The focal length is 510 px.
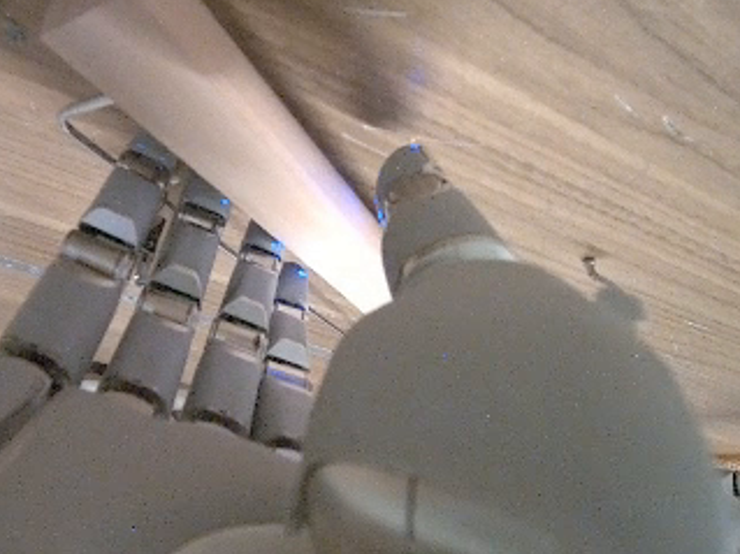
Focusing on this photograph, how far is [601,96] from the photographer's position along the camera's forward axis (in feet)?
0.484

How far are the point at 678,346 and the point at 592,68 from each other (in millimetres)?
208

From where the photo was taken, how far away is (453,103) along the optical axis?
0.150 m

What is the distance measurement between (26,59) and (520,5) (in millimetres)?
132

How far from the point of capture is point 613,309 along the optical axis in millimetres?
265

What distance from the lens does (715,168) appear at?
172 millimetres

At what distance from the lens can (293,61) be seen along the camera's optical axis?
138mm

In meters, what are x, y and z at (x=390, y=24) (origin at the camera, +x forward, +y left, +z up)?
(0.128, -0.003, 0.055)

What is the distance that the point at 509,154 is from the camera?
6.67 inches

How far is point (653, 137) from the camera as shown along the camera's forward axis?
161mm

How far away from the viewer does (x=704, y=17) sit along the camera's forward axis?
0.419ft

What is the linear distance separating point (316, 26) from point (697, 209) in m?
0.135

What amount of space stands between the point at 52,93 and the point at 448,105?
4.76 inches

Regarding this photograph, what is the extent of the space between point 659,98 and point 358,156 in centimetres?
7.8

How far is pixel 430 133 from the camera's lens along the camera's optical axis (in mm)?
162

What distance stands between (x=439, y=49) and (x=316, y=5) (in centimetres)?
3.2

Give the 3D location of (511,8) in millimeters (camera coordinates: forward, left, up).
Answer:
(125, -29, 54)

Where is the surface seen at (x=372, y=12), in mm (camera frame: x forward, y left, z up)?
(125, 1, 56)
